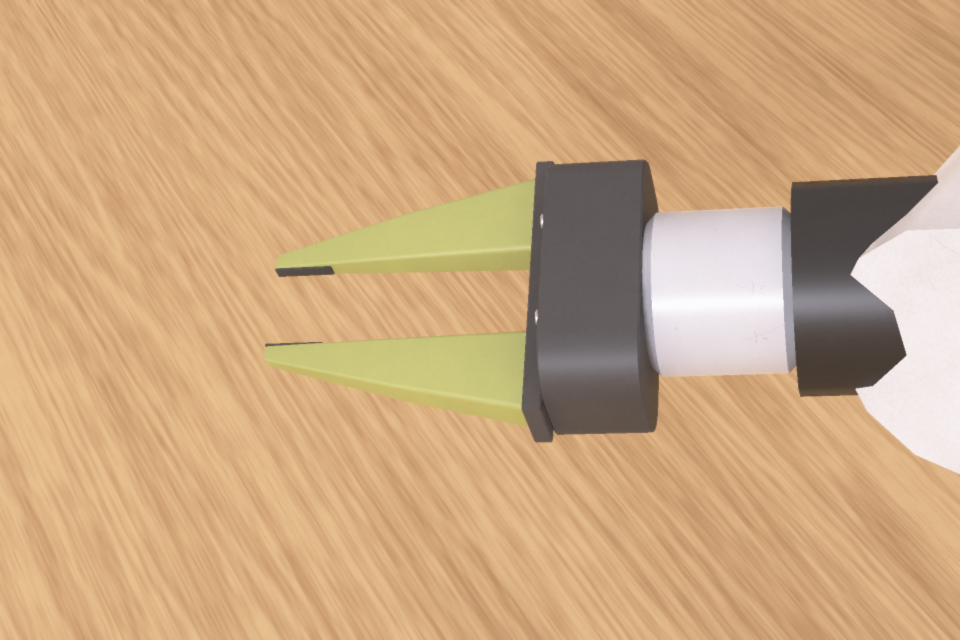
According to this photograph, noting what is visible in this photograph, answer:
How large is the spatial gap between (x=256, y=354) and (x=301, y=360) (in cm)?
24.0

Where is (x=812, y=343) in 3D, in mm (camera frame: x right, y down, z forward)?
(97, 7, 541)

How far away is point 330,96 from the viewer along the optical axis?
39.19 inches

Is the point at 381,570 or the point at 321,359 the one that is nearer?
the point at 321,359

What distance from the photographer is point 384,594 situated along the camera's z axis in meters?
0.713

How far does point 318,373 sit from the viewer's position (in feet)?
1.923

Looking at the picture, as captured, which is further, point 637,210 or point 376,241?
point 376,241

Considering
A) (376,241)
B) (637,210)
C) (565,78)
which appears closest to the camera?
(637,210)

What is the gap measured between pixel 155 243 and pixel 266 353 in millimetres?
311

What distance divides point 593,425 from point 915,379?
97mm

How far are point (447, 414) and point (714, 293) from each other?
265 millimetres

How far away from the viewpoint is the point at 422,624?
70.1 cm

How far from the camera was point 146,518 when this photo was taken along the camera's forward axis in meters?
0.742

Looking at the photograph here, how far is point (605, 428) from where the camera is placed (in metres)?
0.569

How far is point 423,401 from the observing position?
578mm

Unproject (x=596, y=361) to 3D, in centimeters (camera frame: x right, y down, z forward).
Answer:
(3.4, 1.2, 54.5)

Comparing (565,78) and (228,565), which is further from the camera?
(565,78)

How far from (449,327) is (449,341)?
0.265 metres

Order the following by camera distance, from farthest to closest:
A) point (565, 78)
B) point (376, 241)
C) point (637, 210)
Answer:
point (565, 78) > point (376, 241) > point (637, 210)

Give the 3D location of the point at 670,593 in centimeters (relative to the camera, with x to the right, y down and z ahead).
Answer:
(7.4, 10.6, 71.7)

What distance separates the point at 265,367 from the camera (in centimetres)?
81.7

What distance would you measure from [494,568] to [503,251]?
7.11 inches

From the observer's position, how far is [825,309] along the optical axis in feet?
1.758
